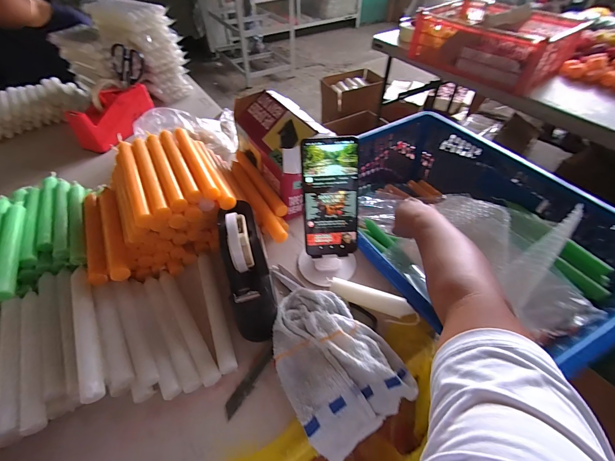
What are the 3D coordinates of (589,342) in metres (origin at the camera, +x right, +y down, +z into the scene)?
(0.347, 0.138, 0.350)

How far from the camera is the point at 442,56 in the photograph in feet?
3.450

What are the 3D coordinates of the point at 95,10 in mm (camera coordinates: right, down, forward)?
(-609, -633, 816)

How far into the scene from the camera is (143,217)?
0.377m

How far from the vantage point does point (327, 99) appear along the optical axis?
2005 millimetres

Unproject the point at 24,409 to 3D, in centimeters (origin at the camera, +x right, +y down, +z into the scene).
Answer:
(-31.0, 19.6, 31.1)

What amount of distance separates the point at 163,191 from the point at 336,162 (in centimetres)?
24.9

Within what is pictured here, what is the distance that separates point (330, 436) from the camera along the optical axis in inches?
12.83

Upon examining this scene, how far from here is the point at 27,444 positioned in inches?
12.52

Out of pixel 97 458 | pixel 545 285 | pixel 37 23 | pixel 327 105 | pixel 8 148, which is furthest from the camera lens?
pixel 327 105

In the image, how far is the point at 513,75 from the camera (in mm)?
906

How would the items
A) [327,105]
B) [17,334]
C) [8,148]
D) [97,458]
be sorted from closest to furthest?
[97,458] < [17,334] < [8,148] < [327,105]

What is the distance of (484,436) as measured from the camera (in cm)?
17.8

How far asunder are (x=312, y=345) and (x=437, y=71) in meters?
1.225

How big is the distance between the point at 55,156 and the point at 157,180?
611 mm

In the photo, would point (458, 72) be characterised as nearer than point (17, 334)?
No

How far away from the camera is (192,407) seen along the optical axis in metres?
0.344

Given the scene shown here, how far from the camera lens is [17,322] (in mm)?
385

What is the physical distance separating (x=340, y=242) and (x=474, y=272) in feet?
0.552

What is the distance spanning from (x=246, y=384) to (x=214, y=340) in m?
0.072

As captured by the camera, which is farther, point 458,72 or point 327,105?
point 327,105

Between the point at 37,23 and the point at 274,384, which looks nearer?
the point at 274,384

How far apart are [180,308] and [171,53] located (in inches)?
31.04
